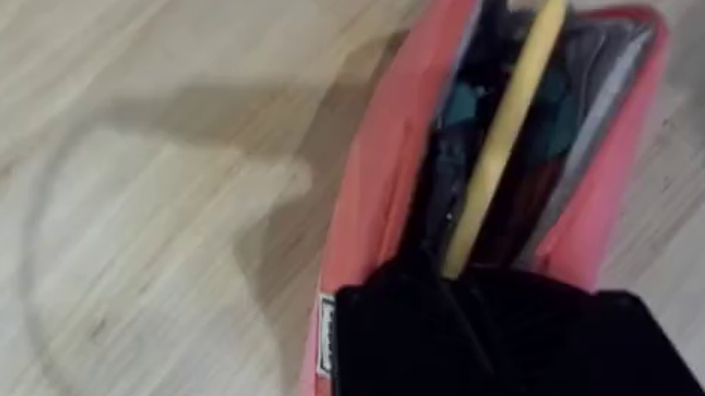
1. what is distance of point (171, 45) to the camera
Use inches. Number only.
10.4
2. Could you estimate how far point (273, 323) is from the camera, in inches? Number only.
10.5
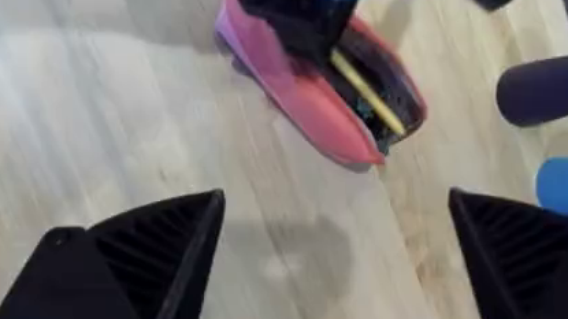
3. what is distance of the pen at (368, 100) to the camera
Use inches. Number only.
18.6
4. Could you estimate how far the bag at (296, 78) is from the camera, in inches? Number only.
17.7
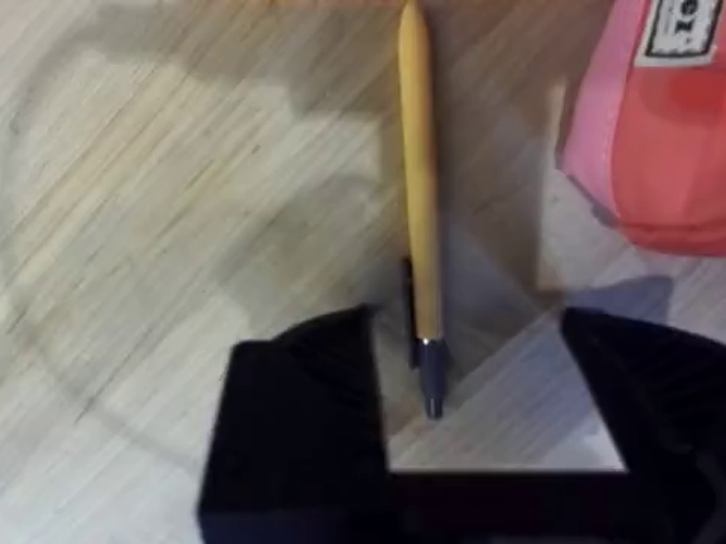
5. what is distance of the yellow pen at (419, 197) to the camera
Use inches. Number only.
7.5
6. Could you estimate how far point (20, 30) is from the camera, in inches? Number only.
7.0
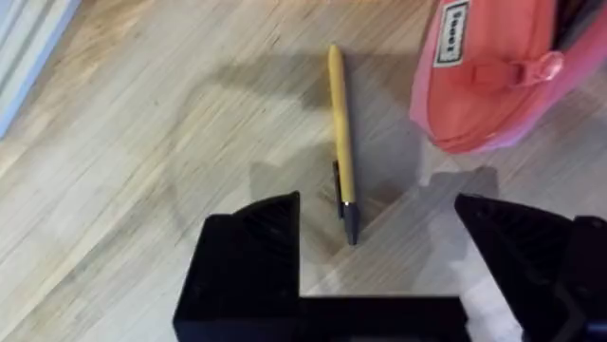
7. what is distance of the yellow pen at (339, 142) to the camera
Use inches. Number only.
9.8
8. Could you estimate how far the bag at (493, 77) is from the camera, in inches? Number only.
6.6
